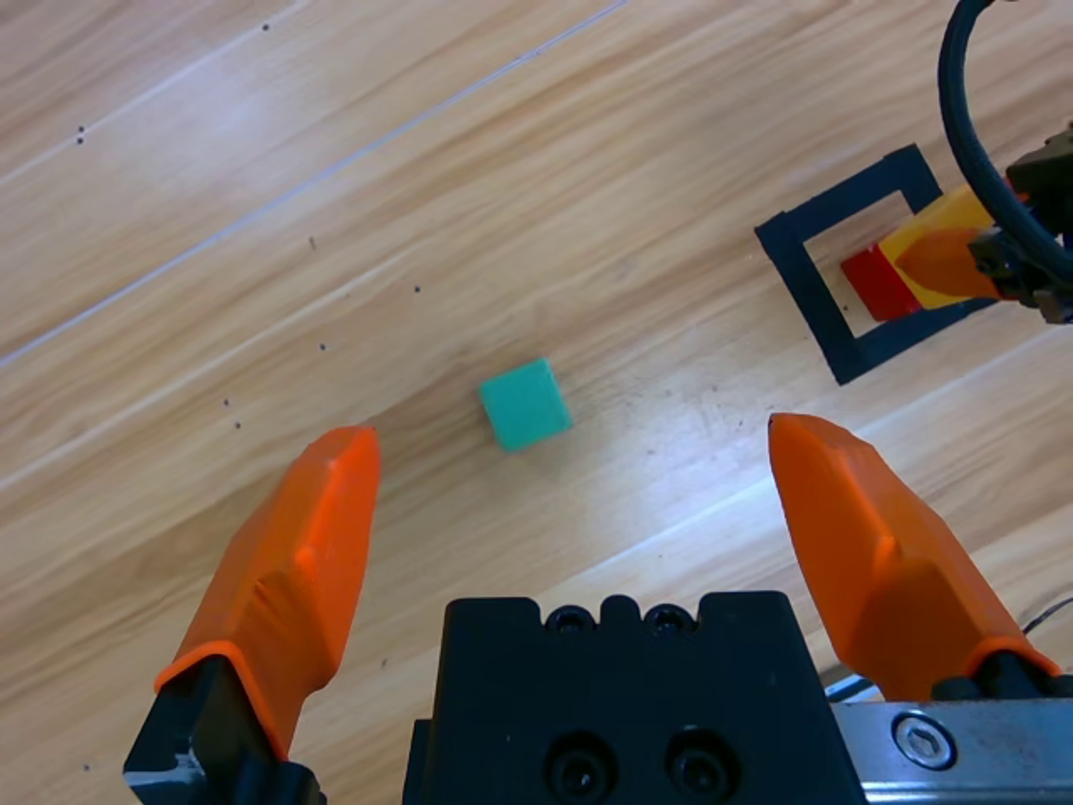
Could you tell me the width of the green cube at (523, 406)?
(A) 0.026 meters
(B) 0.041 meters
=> B
